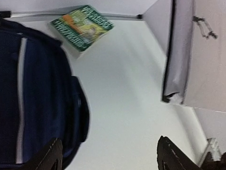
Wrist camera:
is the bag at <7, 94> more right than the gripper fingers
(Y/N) N
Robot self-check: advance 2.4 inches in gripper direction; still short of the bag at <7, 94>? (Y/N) Y
